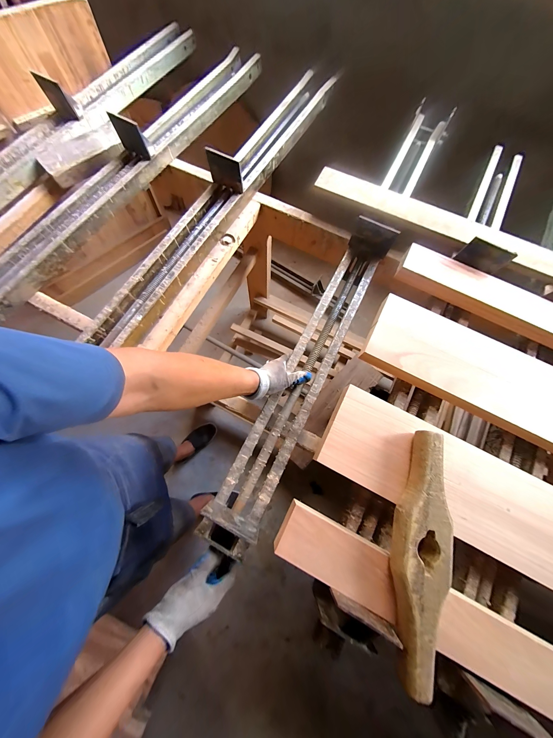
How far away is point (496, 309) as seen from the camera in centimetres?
58.6

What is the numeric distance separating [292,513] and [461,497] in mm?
333

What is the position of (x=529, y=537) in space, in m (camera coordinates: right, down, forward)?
(0.475, 0.317, 0.440)

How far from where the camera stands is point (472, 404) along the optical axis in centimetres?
52.1

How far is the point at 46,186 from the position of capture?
0.80 metres

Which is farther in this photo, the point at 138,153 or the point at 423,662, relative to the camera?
the point at 138,153

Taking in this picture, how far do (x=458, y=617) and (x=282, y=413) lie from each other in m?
0.47

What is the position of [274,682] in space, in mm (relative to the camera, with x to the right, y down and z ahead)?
(-9, 1205, 900)

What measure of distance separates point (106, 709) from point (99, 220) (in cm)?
103.7

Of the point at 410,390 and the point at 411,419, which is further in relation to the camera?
the point at 410,390

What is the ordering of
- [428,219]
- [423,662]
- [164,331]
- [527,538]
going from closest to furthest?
[423,662]
[527,538]
[164,331]
[428,219]

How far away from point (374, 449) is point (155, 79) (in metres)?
1.64

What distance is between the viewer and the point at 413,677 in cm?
33.7

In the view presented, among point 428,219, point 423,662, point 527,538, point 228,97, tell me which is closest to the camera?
point 423,662

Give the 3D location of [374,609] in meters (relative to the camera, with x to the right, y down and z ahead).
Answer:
(0.168, 0.410, 0.400)

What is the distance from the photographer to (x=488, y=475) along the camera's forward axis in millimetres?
470

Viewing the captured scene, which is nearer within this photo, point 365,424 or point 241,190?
point 365,424

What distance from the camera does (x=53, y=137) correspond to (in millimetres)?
814

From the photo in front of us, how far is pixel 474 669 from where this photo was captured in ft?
1.26

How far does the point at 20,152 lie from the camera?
0.78 m

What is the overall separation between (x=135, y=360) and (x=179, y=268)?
46.7 centimetres

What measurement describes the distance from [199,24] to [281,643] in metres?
2.82

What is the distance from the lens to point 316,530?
0.43m
